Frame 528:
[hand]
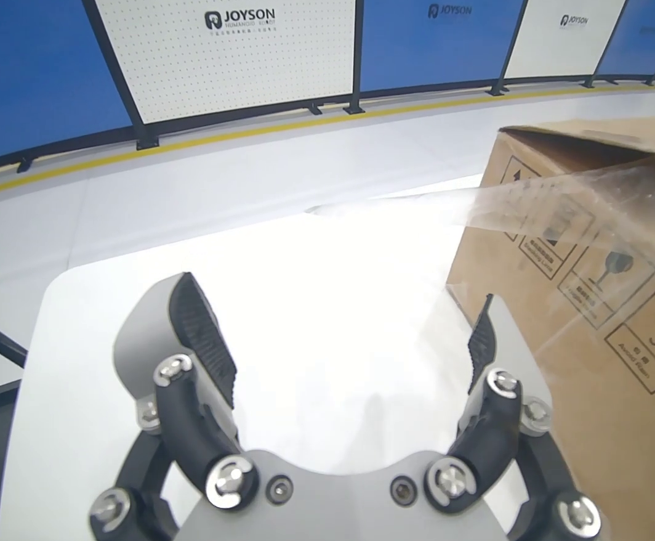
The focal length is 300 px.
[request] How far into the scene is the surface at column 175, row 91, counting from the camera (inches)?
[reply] About 71.8 in.
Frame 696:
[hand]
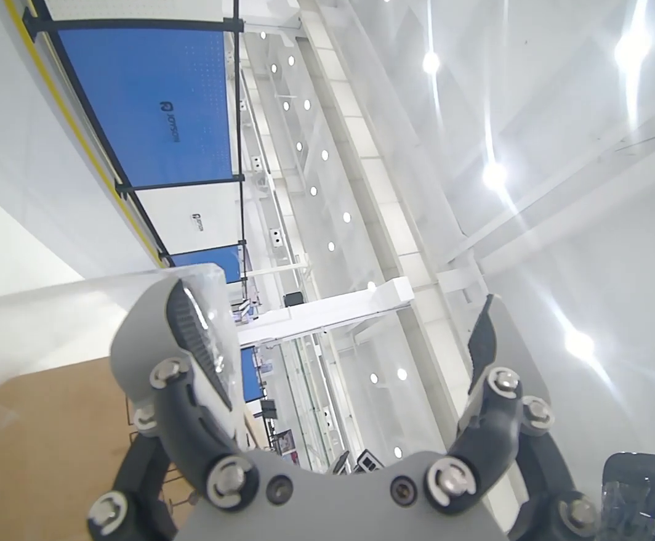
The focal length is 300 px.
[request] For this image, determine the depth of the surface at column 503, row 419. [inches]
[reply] About 2.7 in.
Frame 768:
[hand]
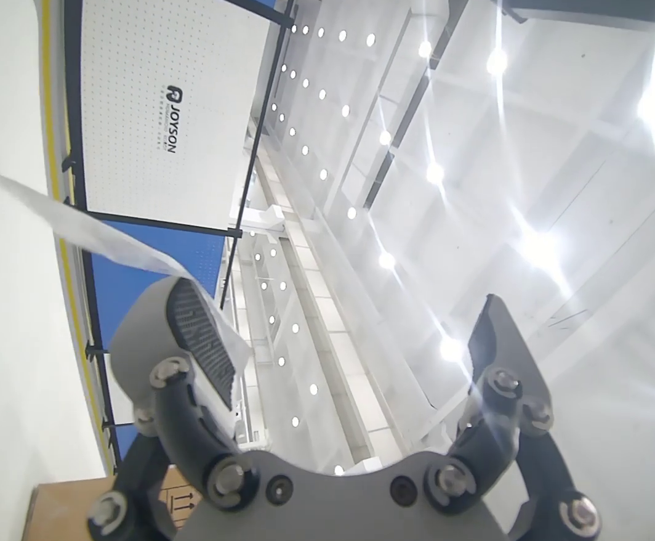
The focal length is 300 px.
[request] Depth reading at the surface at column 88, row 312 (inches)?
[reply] About 101.0 in.
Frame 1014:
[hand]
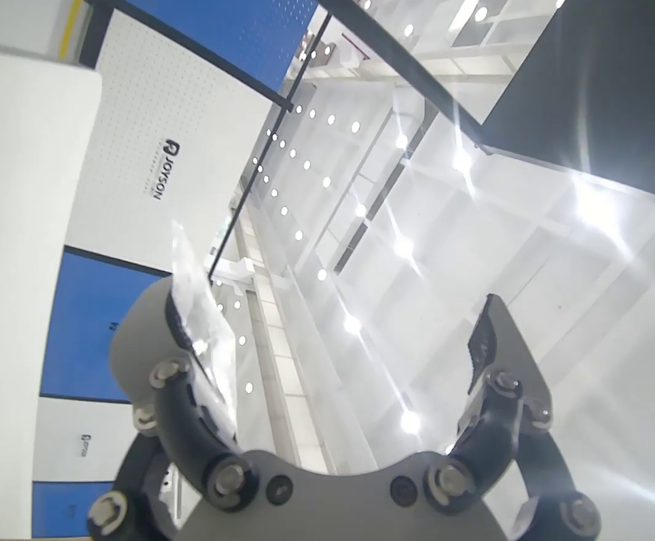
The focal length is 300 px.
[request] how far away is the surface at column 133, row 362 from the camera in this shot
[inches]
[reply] About 3.3 in.
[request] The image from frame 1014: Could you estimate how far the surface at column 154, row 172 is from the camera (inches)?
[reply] About 77.0 in.
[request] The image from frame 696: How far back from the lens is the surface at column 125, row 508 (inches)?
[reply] About 2.5 in.
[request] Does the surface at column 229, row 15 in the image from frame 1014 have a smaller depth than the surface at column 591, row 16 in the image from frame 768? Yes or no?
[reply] No.
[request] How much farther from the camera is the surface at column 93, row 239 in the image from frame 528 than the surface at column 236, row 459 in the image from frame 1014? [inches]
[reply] 50.4 in.
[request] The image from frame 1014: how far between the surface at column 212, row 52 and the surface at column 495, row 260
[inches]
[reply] About 167.2 in.
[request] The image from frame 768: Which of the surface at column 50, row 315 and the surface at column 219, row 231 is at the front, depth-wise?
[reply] The surface at column 50, row 315.
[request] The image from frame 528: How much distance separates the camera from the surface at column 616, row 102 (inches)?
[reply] About 107.3 in.
